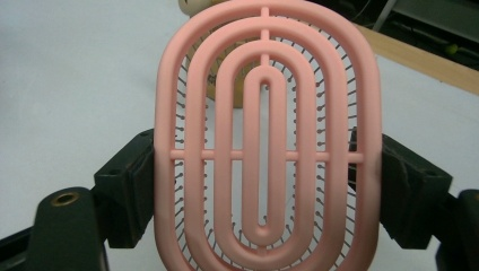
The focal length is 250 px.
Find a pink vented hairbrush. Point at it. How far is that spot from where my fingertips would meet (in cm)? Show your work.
Where the fingertips would meet: at (258, 154), depth ≈ 11.2 cm
Pink vented hairbrush: at (225, 149), depth ≈ 7.5 cm
Forward = object depth - fingertip depth = 7.5 - 11.2 = -3.7 cm
Right of the fingertips ≈ -1.3 cm
Down from the fingertips ≈ -0.4 cm
Distance = √(forward² + right² + down²) = √((-3.7)² + (-1.3)² + (-0.4)²) = 3.9 cm
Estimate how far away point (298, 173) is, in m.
0.07
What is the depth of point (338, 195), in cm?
7.2
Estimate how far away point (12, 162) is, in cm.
20.0
